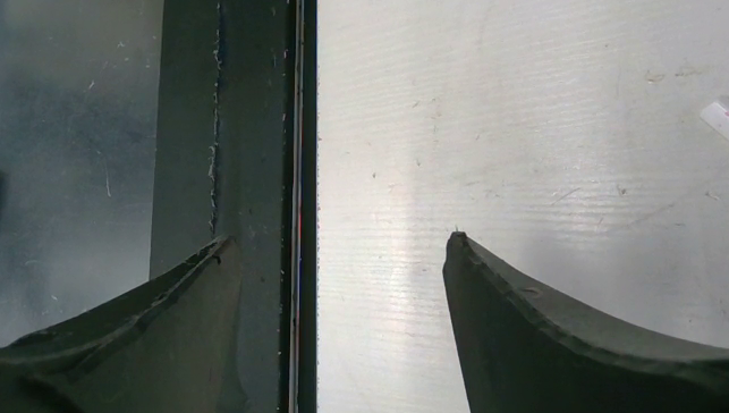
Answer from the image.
**Question:** What is the distance between the camera and point column 192, row 117?
1: 676 mm
2: 2215 mm
3: 1224 mm
4: 374 mm
**Answer:** 4

**Question:** the depth at point column 5, row 20?
1: 1455 mm
2: 876 mm
3: 318 mm
4: 528 mm
**Answer:** 4

**Question:** What's the front-to-back distance from point column 559, row 280 to point column 319, row 15, relative to the camera?
1: 166 mm
2: 77 mm
**Answer:** 2

**Question:** Is point column 53, row 108 or point column 244, row 407 the nearer one?
1: point column 244, row 407
2: point column 53, row 108
**Answer:** 1

**Question:** Guess how far point column 543, row 279 is from the lens.
1: 252 mm
2: 530 mm
3: 120 mm
**Answer:** 1

